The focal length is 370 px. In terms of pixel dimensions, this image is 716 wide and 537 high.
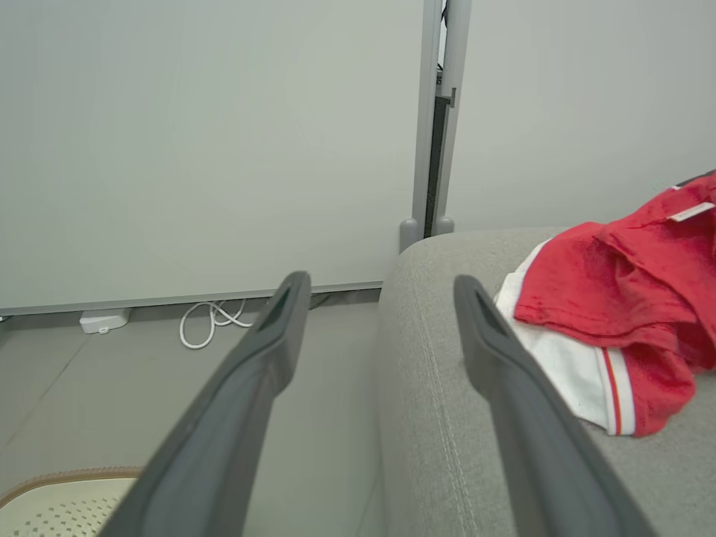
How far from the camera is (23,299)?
825 millimetres

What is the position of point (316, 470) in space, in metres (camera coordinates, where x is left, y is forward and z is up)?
(0.067, 0.587, -0.325)

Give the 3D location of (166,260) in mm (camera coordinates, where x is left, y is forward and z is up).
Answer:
(406, 796, 17)

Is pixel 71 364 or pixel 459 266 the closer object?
pixel 459 266

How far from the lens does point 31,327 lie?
2.944 feet

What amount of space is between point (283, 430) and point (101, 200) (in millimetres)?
551

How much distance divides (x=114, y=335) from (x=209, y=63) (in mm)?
641

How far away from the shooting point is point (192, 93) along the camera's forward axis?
0.62 m

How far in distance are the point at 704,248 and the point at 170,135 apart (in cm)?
74.7

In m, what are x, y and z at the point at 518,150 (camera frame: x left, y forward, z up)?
(-0.322, 0.708, 0.239)

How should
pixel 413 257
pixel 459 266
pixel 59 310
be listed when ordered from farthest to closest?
pixel 59 310
pixel 413 257
pixel 459 266

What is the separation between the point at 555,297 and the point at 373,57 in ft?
1.69

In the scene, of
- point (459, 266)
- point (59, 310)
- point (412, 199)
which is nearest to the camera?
point (459, 266)

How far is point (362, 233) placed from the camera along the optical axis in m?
0.80

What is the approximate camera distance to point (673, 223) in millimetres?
240

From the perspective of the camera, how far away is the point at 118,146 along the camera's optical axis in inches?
26.01

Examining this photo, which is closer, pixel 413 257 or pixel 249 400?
pixel 249 400

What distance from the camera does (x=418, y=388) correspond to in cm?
32.6

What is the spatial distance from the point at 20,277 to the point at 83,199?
26.4 centimetres

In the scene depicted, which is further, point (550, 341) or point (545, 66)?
point (545, 66)

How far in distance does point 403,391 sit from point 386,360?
78 millimetres

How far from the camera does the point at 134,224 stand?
74.6 centimetres

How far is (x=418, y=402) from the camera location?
0.32 m
